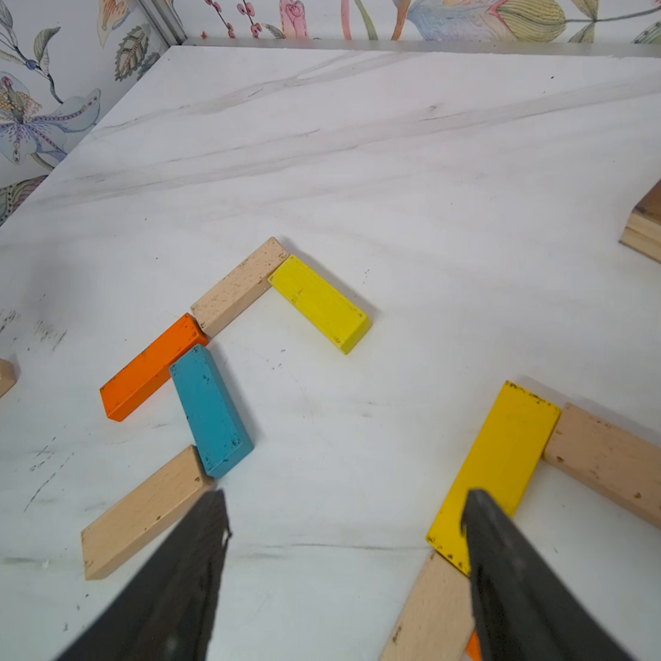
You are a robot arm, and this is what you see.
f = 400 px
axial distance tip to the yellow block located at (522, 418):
10 centimeters
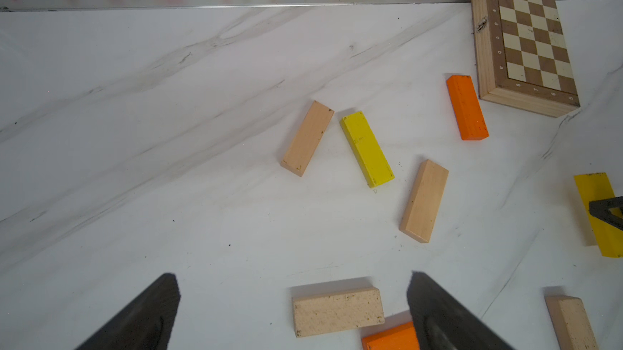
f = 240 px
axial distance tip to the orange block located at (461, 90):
27 centimeters
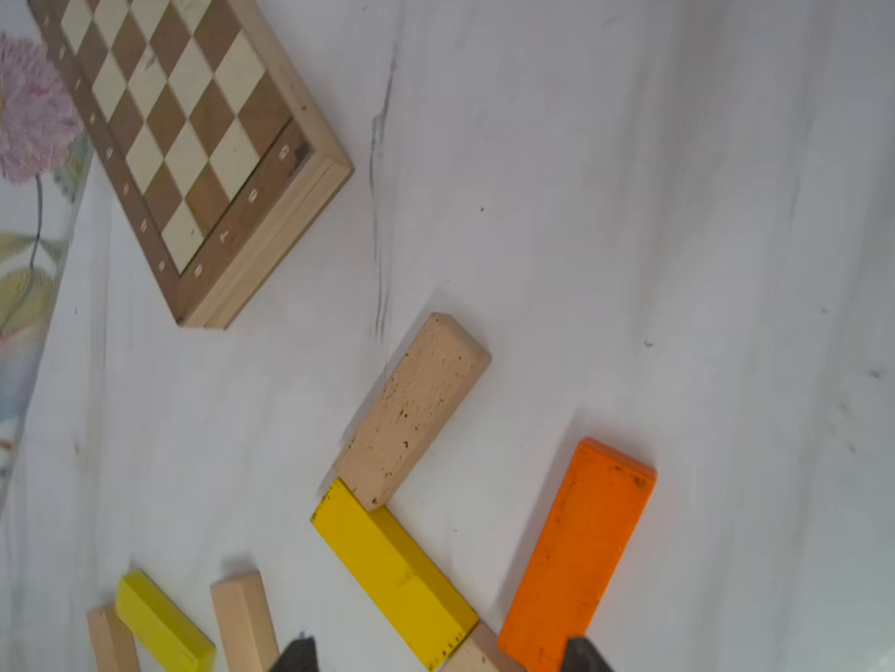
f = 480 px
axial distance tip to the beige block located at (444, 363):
12 centimeters
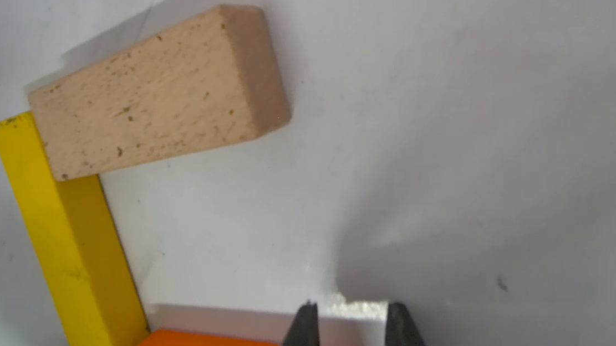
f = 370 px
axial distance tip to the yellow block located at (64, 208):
4 centimeters
